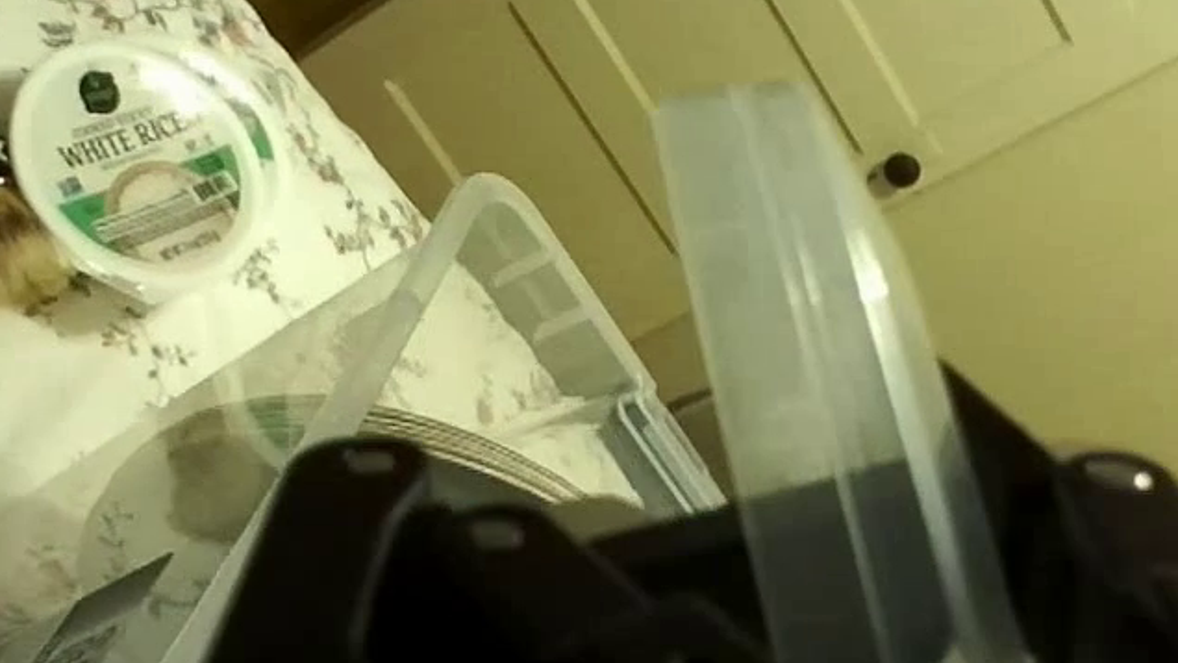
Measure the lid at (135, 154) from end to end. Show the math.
True size ≈ 13.2 cm
Endpoints: (59, 53), (225, 273)
Size in the image = √((225 - 59)² + (273 - 53)²) = 276 px
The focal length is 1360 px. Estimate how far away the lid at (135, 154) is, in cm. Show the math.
Depth = focal length · true size / size in the image = 1360 · 13.2 / 276 = 65.0 cm
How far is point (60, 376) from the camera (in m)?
0.626
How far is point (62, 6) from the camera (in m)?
0.731
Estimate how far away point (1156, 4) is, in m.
1.959
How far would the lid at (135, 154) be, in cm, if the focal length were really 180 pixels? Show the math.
Depth = focal length · true size / size in the image = 180 · 13.2 / 276 = 8.6 cm
